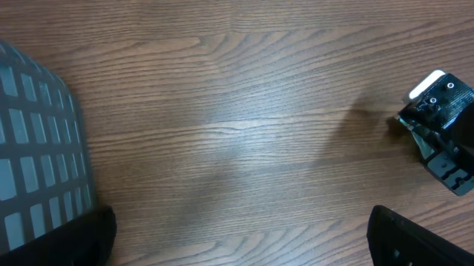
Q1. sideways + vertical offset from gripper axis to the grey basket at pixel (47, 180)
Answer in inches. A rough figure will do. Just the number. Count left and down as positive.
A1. 6, 2

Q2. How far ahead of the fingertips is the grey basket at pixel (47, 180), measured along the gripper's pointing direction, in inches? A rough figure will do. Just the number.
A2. 4

